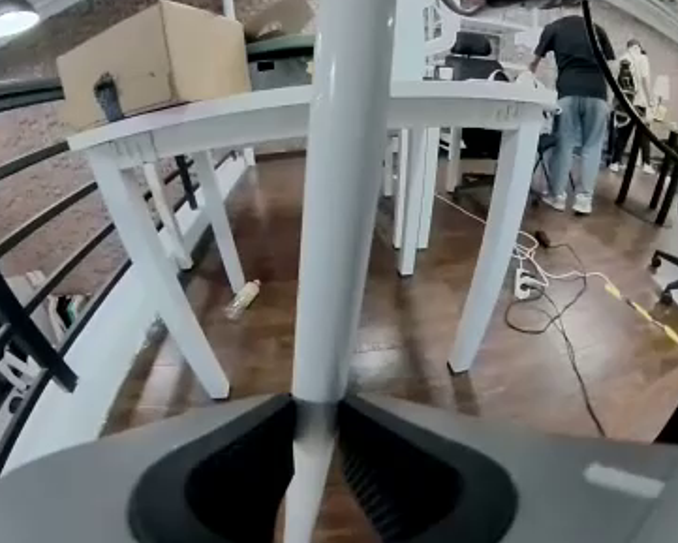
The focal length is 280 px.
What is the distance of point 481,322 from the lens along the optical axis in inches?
28.00

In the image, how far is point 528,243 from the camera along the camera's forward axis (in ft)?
4.675

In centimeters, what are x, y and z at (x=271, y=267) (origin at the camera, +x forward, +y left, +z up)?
(134.6, 32.6, 1.7)

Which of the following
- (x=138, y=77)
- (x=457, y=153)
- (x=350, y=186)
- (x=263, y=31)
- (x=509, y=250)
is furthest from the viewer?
(x=457, y=153)

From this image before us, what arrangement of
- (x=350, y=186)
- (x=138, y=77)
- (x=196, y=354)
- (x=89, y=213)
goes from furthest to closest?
(x=89, y=213) > (x=196, y=354) > (x=138, y=77) > (x=350, y=186)

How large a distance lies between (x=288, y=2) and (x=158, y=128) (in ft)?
1.195

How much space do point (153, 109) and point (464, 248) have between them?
1.433 m

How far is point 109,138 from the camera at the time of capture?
0.315 meters

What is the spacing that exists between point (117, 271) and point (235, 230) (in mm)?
825

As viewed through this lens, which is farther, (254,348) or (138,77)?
(254,348)

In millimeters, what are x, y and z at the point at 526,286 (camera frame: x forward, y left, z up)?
(1128, -812, -72)

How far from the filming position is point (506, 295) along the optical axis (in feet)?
3.647

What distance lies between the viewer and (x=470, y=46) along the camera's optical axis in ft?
5.564

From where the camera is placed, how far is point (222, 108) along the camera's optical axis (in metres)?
0.331

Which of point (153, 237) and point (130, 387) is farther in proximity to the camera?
point (130, 387)

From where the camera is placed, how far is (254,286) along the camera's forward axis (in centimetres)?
116.0

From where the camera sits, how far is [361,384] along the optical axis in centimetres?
83.2

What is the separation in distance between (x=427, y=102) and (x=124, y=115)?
0.454 m

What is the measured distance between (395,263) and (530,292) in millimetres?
611

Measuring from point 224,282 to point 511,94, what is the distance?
4.112ft

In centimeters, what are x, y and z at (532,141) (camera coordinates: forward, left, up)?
(44.8, -36.3, 23.3)

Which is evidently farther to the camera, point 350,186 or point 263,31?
point 263,31

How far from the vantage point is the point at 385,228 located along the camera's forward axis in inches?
64.33
